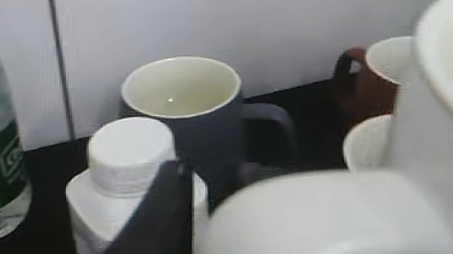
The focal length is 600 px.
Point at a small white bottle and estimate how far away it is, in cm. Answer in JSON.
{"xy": [128, 149], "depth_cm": 26.0}
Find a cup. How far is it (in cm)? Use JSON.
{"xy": [191, 94], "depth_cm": 40.2}
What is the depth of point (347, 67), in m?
0.469
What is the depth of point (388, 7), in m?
0.552
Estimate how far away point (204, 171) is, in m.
0.363
